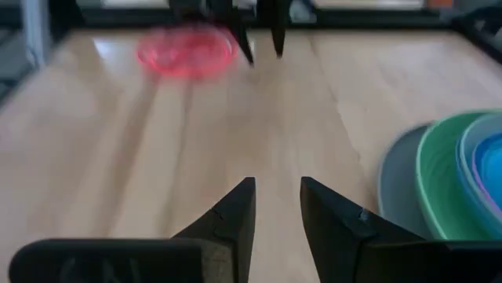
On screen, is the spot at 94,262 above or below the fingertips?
Below.
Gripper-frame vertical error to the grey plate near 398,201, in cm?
6.2cm down.
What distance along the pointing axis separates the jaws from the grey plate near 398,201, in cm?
Approximately 8.2cm.
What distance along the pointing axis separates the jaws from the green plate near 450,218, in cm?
Approximately 6.2cm.
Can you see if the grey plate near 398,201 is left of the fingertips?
No.
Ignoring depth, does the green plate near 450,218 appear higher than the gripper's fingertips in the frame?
No.
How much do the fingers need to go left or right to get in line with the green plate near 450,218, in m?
0.139m to the right.
